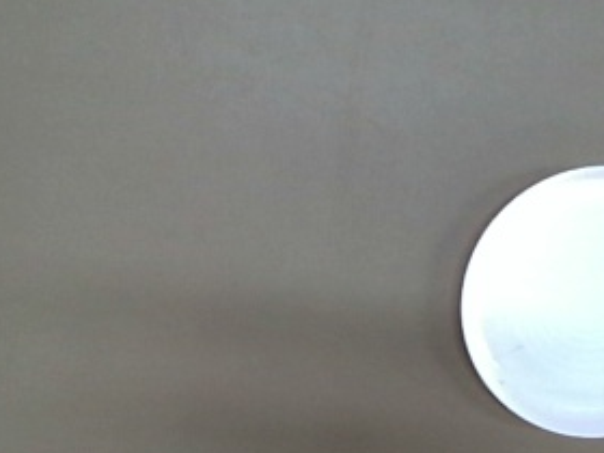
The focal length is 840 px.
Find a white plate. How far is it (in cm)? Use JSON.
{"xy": [602, 283], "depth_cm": 57.0}
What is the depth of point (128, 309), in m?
0.580
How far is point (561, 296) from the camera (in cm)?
57.1
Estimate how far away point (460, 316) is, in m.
0.578
